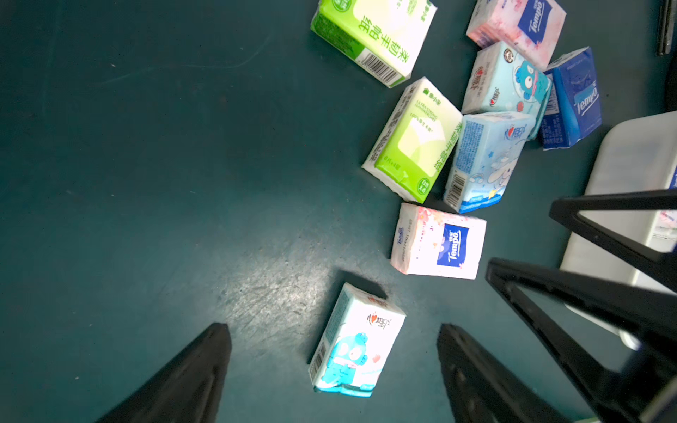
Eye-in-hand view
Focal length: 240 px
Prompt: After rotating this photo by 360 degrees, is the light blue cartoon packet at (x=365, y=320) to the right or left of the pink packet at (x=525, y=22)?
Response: left

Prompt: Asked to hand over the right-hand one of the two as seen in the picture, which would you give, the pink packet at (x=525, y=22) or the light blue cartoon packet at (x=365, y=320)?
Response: the pink packet

